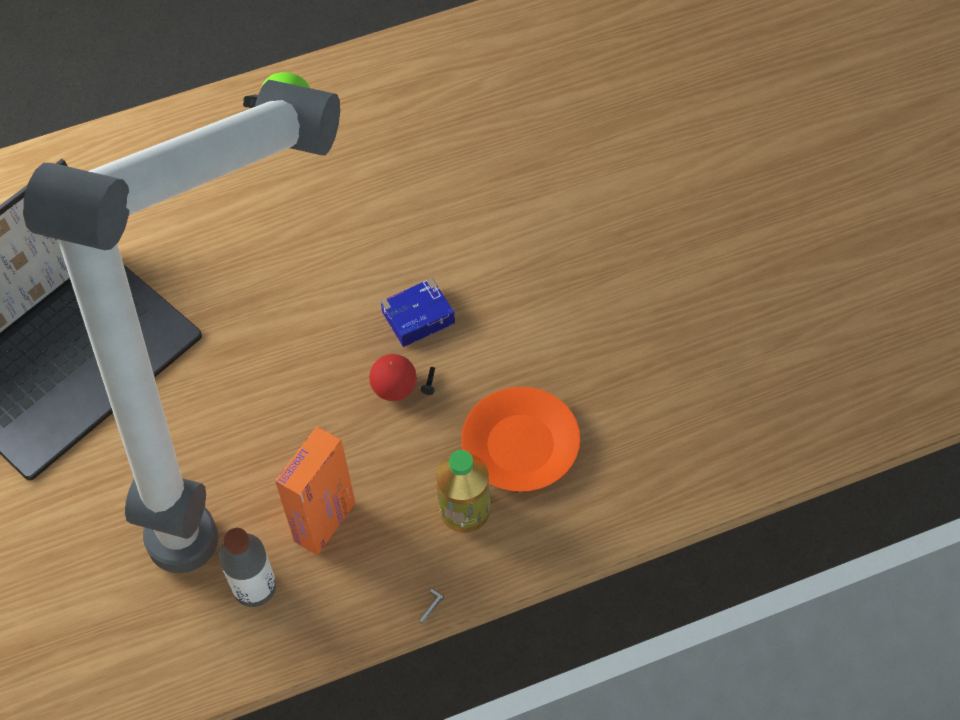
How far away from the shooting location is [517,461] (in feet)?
7.013

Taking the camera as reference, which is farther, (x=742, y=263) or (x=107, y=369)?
(x=742, y=263)

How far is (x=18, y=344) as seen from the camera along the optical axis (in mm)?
2249

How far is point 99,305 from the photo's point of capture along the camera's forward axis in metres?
1.635

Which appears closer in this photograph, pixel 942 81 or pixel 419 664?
pixel 942 81

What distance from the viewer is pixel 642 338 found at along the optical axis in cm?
223.8

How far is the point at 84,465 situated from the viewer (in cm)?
215.8

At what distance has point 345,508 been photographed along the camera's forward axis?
2091 mm

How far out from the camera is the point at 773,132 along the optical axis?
242.3 centimetres

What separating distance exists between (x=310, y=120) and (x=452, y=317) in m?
0.554

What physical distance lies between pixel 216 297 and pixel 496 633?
2.579ft

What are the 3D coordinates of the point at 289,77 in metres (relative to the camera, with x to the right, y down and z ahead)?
(-0.249, -0.369, 2.056)

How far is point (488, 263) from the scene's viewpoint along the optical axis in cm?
231.2

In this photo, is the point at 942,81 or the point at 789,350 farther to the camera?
the point at 942,81

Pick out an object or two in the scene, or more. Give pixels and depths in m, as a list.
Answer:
- box (417,312): 2.235 m

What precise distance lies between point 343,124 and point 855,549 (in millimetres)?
1142

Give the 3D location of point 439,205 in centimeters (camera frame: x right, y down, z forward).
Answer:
(-6.1, -23.2, 236.9)

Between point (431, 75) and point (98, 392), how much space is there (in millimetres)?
738
